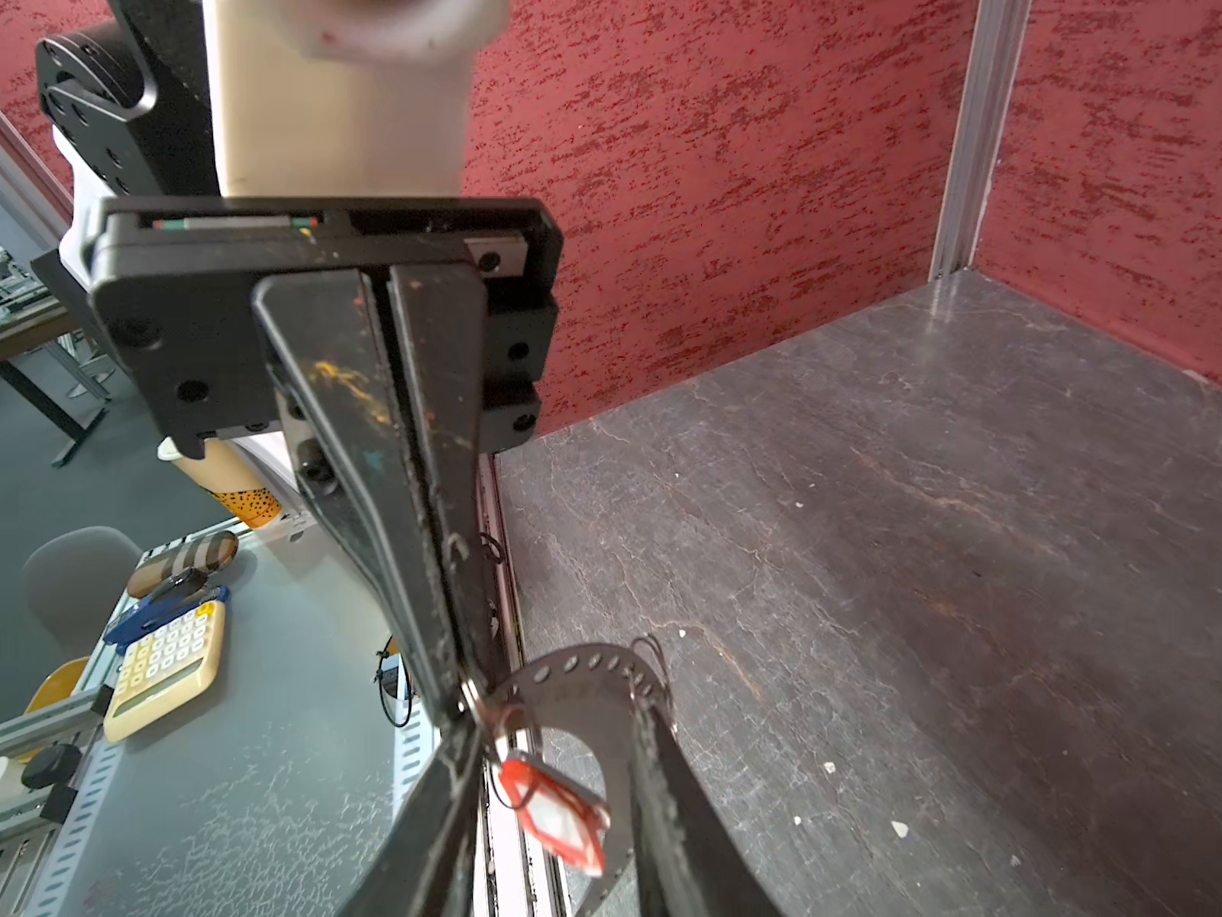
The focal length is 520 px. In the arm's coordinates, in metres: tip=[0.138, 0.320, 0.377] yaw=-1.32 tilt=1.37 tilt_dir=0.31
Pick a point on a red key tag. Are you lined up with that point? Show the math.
Red key tag: pixel (533, 788)
Where the gripper would land, going straight down: (571, 787)
Offset right in the image ≈ -0.007 m
Offset up in the image ≈ 0.000 m
Image right, in the arm's axes = (cos(yaw), sin(yaw)) = (cos(-1.32), sin(-1.32)) = (0.248, -0.969)
Image up, in the arm's axes = (-sin(yaw), cos(yaw)) = (0.969, 0.248)
Move = offset right × image right + offset up × image up = -0.007 × (0.248, -0.969) + 0.000 × (0.969, 0.248) = (-0.002, 0.007) m
New position = tip + move = (0.138, 0.320) + (-0.002, 0.007) = (0.136, 0.327) m
Distance to move = √((-0.002)² + 0.007²) = 0.007 m
Lined up (within 0.02 m)? 0.007 < 0.02, so yes
